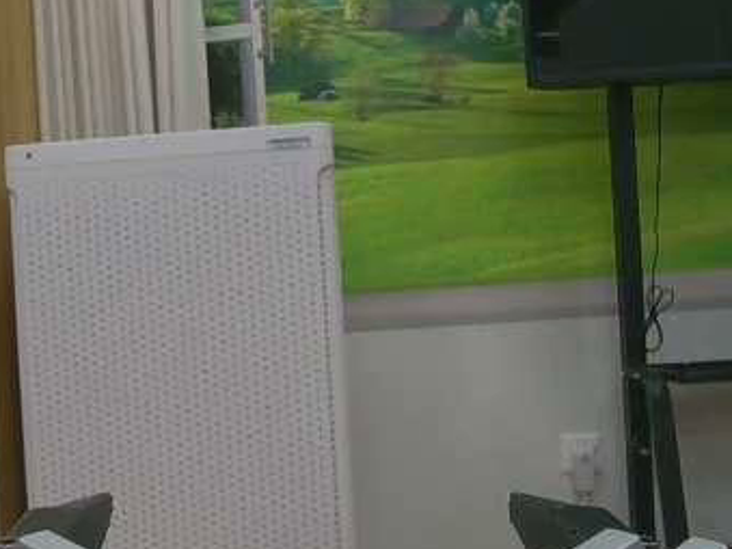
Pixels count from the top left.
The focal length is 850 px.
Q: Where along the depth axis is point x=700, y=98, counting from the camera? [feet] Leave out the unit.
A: 6.3
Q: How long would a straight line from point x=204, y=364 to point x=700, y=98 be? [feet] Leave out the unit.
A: 4.1
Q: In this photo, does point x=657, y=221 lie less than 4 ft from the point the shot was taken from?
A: No.
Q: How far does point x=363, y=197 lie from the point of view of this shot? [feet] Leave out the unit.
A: 6.3
